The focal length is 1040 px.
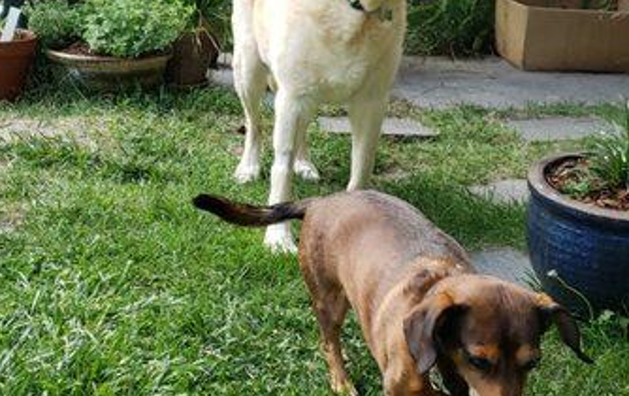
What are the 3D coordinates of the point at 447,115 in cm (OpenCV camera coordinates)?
(67, -41, 526)

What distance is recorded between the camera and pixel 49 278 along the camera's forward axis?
327 cm

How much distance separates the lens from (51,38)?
17.1 ft

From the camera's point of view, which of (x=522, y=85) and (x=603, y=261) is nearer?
(x=603, y=261)

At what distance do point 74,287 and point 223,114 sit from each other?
2166 millimetres

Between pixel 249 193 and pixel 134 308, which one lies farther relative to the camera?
pixel 249 193

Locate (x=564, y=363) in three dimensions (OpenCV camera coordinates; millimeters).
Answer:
(691, 456, 2901)

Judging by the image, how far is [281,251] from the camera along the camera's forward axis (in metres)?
3.57

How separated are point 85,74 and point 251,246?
6.35 ft

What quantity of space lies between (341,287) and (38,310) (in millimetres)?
864

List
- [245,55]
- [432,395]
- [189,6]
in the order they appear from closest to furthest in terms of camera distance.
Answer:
[432,395] < [245,55] < [189,6]

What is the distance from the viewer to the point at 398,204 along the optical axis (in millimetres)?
2774

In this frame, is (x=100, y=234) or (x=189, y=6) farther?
(x=189, y=6)

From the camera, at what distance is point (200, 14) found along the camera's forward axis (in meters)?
5.60

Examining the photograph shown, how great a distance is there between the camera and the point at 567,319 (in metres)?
2.18

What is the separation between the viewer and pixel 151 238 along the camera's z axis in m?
3.57

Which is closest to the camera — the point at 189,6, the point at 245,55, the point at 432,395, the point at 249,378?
the point at 432,395

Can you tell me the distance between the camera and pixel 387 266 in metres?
2.50

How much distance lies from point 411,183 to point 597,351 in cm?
146

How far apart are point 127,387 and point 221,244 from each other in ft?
3.53

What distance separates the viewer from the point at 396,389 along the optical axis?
2315 millimetres

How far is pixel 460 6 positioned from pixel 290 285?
11.8 ft

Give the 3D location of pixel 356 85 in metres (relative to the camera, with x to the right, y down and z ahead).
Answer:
(0.15, -0.40, 3.73)
